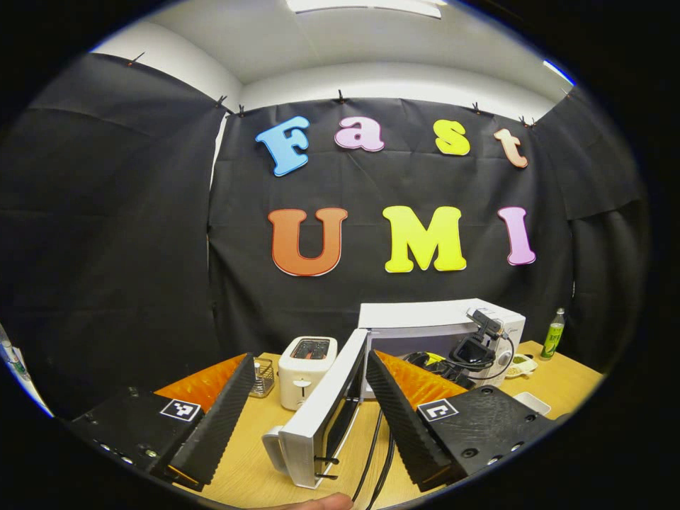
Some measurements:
What is the Euclidean distance between the surface at (282, 394) and the surface at (500, 221)? Use cm. 101.3 centimetres
What depth would a depth sensor at the camera report for the surface at (500, 221)? Use cm. 77.0 centimetres
How far away from the viewer does the surface at (477, 114) sit? Use cm. 82.1 centimetres
